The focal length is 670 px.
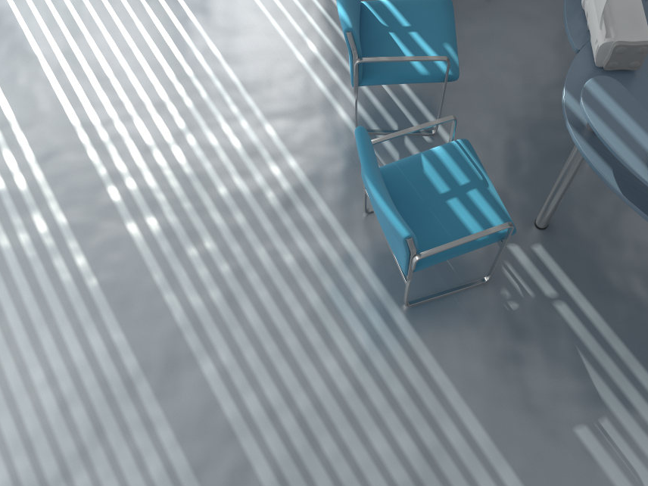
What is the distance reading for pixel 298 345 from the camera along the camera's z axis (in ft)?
9.37

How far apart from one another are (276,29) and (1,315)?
197 cm

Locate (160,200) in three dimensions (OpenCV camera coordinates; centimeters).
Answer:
(-77, -20, 319)

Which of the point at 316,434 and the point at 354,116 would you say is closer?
the point at 316,434

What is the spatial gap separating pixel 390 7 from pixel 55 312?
2.05 metres

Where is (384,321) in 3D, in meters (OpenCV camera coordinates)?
(0.26, 0.34, 2.88)

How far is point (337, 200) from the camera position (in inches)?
124

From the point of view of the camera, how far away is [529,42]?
11.5 ft

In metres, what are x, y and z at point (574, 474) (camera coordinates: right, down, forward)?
(0.98, 0.90, 2.58)

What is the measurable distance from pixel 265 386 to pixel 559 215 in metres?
1.54

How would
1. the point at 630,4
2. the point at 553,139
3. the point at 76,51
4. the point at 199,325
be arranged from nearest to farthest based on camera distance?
the point at 630,4 → the point at 199,325 → the point at 553,139 → the point at 76,51

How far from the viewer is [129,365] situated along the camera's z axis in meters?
2.85

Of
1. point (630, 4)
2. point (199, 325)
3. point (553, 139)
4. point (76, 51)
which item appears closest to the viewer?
point (630, 4)

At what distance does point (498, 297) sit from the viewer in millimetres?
2911

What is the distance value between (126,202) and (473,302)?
167 cm

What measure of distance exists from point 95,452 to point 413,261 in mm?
1483

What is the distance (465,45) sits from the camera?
139 inches

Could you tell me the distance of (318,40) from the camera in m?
3.58

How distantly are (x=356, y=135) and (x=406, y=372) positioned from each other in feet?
3.31

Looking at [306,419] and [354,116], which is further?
[354,116]

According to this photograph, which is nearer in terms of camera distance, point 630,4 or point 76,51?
point 630,4

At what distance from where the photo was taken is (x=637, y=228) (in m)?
3.02

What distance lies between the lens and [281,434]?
2.70m
